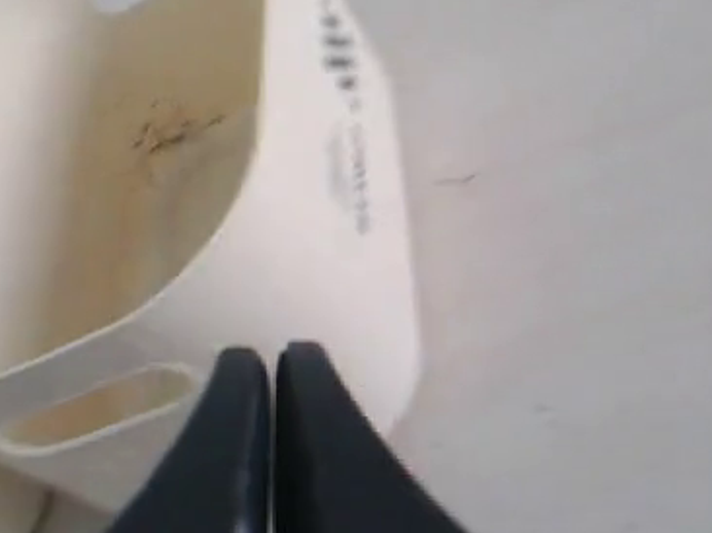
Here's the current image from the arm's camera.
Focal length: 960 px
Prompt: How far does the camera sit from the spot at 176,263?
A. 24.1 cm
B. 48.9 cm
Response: B

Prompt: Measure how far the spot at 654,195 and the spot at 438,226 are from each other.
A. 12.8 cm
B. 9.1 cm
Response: B

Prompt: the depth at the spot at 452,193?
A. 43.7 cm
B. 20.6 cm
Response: A

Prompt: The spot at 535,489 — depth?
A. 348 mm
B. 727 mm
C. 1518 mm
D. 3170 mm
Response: A

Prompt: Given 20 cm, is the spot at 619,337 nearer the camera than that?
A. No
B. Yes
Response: A

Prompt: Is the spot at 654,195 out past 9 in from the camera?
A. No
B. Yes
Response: B

